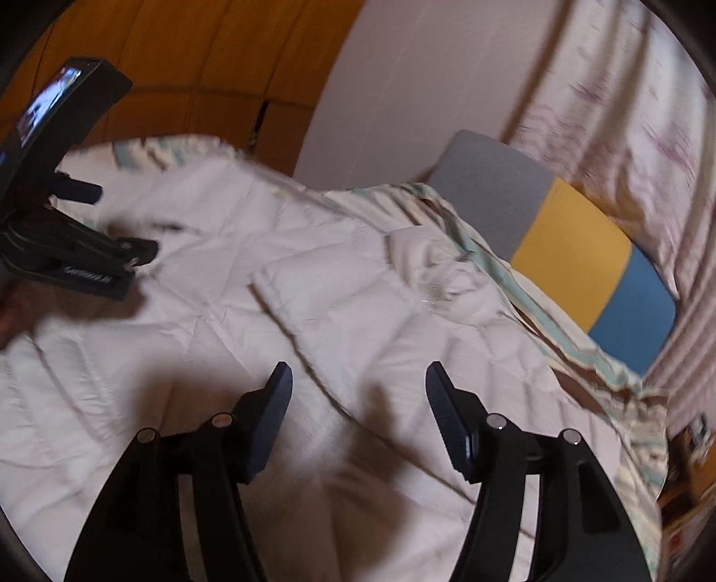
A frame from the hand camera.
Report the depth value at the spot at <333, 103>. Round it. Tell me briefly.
Its depth is about 52 inches.

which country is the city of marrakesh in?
morocco

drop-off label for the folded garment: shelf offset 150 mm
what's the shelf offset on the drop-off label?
150 mm

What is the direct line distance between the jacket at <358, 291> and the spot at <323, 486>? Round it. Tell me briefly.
My estimate is 6 inches.

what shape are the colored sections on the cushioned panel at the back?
wide straight bands, roughly rectangular

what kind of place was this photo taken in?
it looks like a bedroom, with things laid out on a bed.

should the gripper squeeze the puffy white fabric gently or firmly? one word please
gently

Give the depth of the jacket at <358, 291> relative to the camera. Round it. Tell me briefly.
Around 9 inches.

